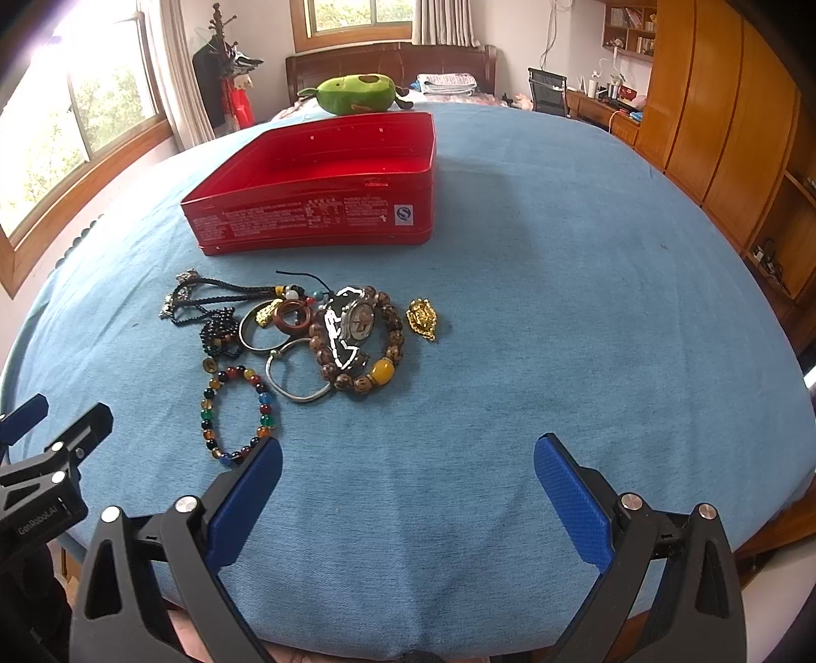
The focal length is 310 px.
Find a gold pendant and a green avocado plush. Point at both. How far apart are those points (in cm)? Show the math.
Gold pendant: pixel (422, 319), depth ≈ 20.9 cm
Green avocado plush: pixel (355, 92), depth ≈ 51.3 cm
Gap in the image plane ≈ 55.7 cm
Depth gap = 51.3 − 20.9 = 30.4 cm
Total distance = √(gap in the image plane² + depth gap²) = √(55.7² + 30.4²) = 63.5 cm
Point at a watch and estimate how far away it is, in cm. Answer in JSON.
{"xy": [357, 319], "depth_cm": 19.6}
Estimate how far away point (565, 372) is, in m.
0.191
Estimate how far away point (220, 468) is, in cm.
15.8
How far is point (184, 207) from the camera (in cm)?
22.5
